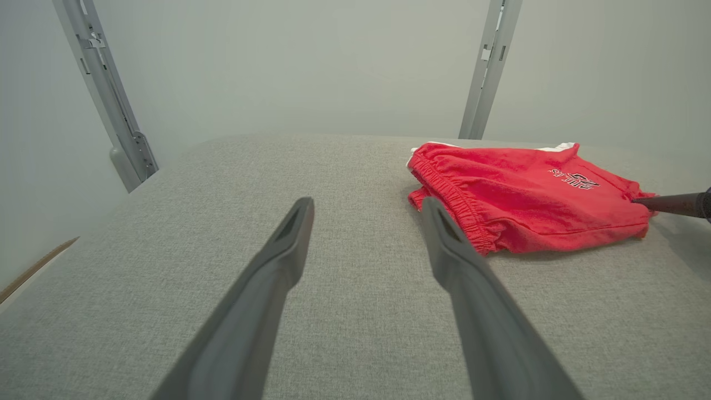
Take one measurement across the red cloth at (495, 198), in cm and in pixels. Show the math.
Physical span ≈ 24.0 cm
Edge pixels: (408, 198), (629, 200)
Span in the image = √((629 - 408)² + (200 - 198)²) = 221 px
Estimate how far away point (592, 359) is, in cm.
18.4
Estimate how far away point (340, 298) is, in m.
0.22
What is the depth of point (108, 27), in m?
0.64
